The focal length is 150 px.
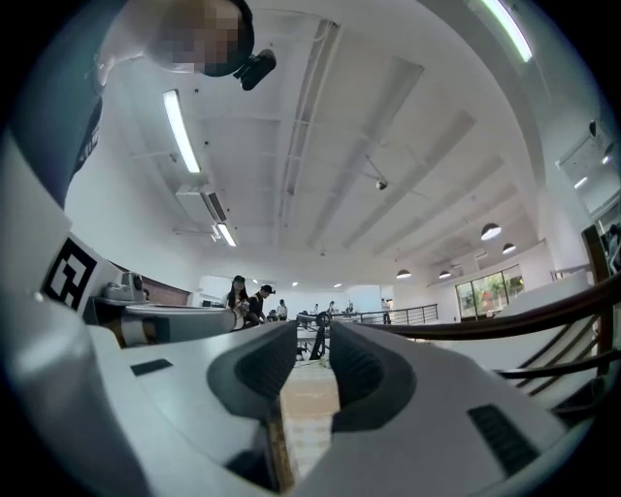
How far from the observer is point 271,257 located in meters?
5.040

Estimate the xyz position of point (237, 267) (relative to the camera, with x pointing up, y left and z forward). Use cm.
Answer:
(-60.5, 256.1, 463.8)

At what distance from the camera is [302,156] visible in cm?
215.1

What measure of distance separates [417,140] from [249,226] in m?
4.542

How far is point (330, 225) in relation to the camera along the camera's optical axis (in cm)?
441.9

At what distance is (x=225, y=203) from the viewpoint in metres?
3.165

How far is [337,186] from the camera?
3096 mm

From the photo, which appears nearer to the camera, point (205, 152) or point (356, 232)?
point (205, 152)

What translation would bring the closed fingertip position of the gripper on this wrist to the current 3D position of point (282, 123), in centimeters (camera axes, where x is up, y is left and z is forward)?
(182.8, 41.1, 155.8)

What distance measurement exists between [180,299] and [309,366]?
16.779 ft

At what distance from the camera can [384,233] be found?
4.703 meters

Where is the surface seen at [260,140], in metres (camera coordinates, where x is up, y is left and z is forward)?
(1.769, 0.839, 1.967)

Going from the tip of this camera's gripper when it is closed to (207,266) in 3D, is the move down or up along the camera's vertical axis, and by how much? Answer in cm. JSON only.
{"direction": "down", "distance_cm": 52.4}

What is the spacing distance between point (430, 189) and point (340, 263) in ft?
12.519

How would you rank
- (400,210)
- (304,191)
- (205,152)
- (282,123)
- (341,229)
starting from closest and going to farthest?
(282,123) → (205,152) → (304,191) → (400,210) → (341,229)

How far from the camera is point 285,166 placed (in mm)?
2324

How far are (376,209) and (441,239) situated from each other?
3.150 meters

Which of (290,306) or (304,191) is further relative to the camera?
(290,306)

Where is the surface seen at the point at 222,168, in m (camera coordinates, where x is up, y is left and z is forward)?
(1.551, 1.712, 2.322)

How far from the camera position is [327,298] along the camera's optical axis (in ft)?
17.380

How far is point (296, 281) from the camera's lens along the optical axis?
4.985 metres

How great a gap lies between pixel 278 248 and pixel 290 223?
1.415 meters

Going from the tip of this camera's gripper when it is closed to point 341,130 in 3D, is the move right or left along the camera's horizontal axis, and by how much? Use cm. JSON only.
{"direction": "right", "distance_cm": 46.8}

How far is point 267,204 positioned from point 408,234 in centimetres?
444.1

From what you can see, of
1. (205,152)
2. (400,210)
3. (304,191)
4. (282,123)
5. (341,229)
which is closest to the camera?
(282,123)

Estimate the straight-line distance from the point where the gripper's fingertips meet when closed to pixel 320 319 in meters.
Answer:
1.615

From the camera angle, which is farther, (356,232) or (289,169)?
(356,232)
